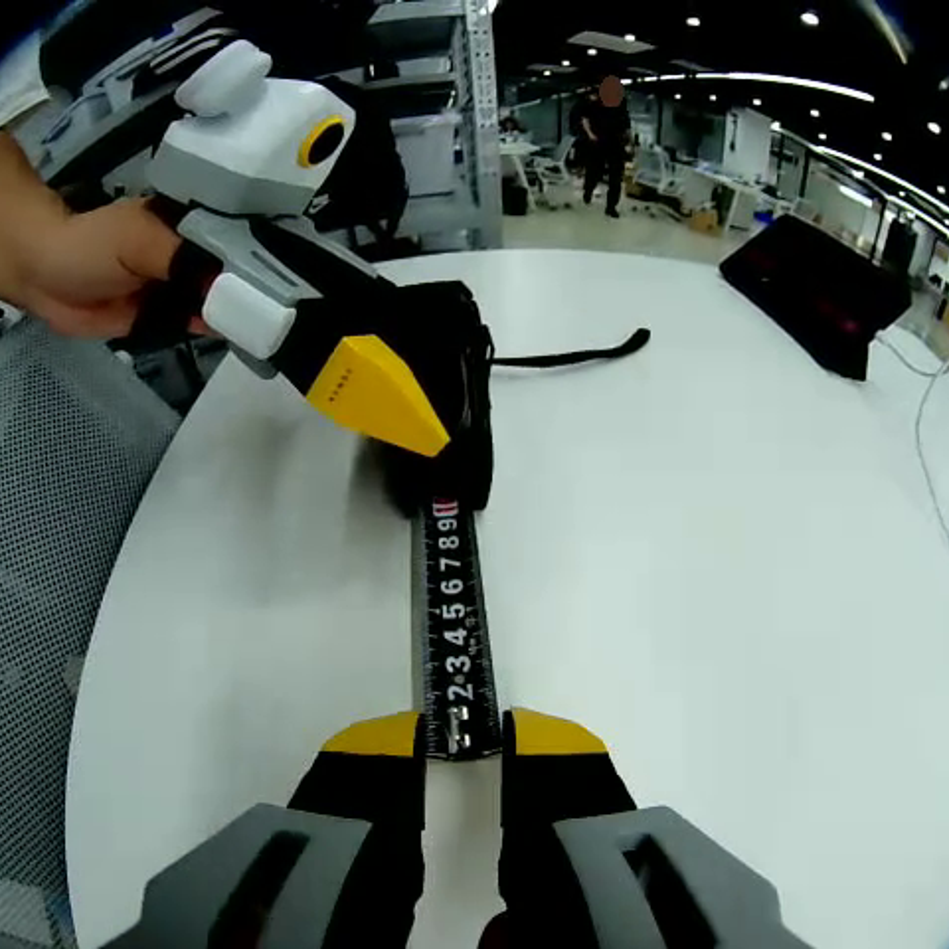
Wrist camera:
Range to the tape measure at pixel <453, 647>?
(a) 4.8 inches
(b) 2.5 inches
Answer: a
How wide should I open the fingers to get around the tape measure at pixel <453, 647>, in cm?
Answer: 2.0 centimetres
